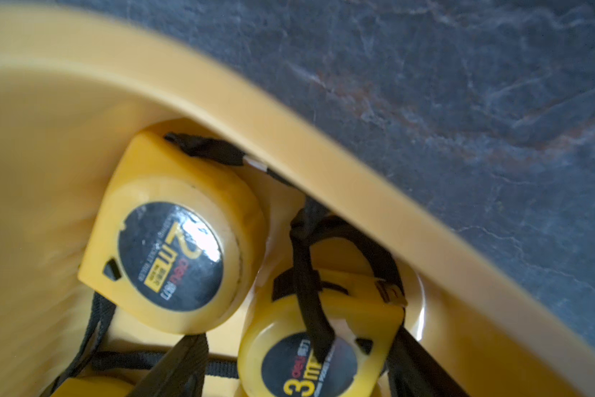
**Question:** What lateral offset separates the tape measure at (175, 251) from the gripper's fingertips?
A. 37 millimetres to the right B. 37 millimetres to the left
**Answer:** B. 37 millimetres to the left

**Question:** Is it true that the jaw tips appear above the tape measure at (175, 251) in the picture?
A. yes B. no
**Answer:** B. no

